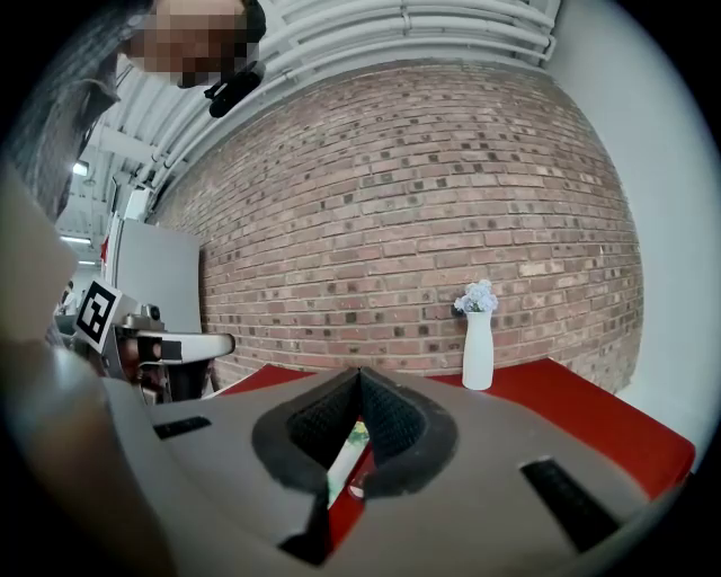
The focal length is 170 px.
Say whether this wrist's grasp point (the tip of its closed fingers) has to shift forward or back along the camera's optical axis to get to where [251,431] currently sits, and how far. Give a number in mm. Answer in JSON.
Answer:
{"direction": "back", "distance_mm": 67}

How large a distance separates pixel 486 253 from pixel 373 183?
0.488 m

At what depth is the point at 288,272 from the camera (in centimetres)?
69.6

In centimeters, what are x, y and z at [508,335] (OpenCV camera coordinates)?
(52.0, 17.1, 47.2)

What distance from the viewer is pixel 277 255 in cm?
71.3

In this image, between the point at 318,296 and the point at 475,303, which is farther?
the point at 318,296

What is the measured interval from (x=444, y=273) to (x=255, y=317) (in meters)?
0.848

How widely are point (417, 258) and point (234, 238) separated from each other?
93.9cm

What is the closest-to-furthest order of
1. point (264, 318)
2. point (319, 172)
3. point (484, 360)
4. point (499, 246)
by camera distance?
point (484, 360), point (499, 246), point (319, 172), point (264, 318)

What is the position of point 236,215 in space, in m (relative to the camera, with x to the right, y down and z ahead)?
(-0.712, -0.406, 0.808)

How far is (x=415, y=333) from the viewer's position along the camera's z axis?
562 millimetres

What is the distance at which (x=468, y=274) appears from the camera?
51.7cm

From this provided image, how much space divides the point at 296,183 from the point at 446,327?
872 mm

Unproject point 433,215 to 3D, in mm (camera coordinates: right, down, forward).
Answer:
(257, -249, 547)

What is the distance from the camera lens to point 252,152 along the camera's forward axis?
801mm

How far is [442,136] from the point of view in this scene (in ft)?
1.732

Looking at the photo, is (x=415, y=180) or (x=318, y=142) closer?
(x=415, y=180)

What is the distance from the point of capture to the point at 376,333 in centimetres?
59.7

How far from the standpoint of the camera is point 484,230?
49.9 cm

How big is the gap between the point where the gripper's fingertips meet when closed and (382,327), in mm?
501

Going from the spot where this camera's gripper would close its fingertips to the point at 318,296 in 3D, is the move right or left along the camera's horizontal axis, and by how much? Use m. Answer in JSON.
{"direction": "left", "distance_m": 0.158}

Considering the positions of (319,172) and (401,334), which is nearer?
(401,334)

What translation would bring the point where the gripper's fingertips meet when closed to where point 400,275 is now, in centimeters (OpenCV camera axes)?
(14.6, -9.1, 47.1)

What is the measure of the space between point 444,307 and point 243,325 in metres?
0.928

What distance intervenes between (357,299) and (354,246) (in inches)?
7.75

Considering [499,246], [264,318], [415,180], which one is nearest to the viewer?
[499,246]

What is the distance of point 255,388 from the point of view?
0.505 meters
